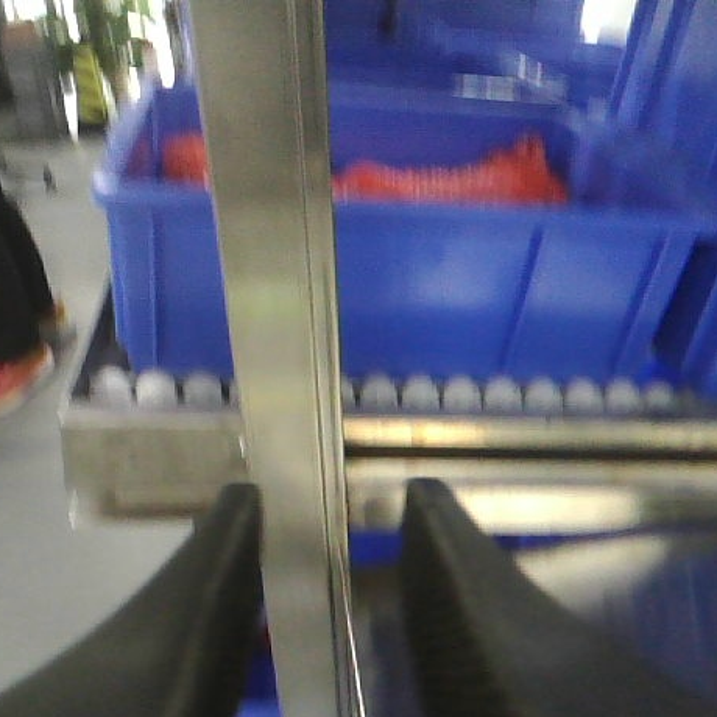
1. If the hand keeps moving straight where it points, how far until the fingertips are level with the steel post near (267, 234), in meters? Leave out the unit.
0.317
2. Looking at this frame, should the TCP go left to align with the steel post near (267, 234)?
Yes.
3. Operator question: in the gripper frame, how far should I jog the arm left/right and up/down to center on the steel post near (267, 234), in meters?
left 0.033, down 0.031
